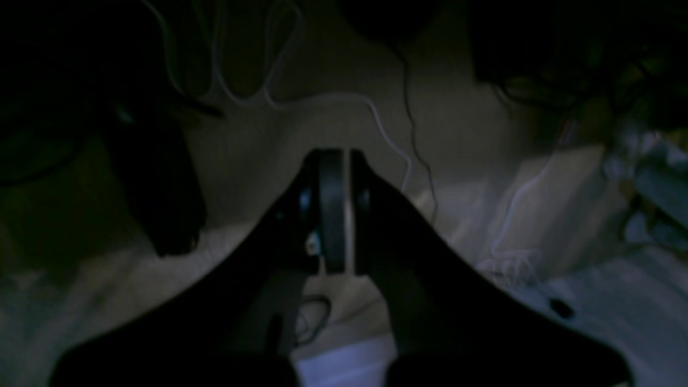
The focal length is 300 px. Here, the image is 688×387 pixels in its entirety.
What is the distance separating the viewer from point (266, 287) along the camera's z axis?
0.208 feet

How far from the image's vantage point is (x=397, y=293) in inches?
3.07

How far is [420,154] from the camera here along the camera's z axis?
0.312 metres
